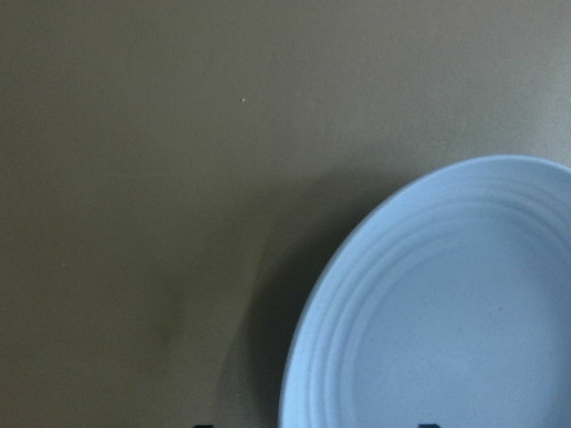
- How far from the camera would you say point (x=175, y=330) is (cm)? Just the number.
= 17.8
- For this image, determine the depth of point (x=475, y=211). Answer in cm. Just the number.
= 21.0
- What depth does the camera see point (x=62, y=387) at (cm)? Just the number.
= 16.6
- Which would the camera see as farther away: point (x=500, y=147) or point (x=141, y=378)?
= point (x=500, y=147)
- Point (x=175, y=330) from point (x=39, y=52), distance (cm)? Just the number.
= 12.4
- What depth does the camera see point (x=3, y=286) at (cm)? Just the number.
= 15.9
- Report the depth value at point (x=39, y=52). Answer in cm. Just the number.
= 16.1
- How far do you reckon point (x=141, y=378) is from point (x=500, y=147) (cm)? Just the number.
= 21.3
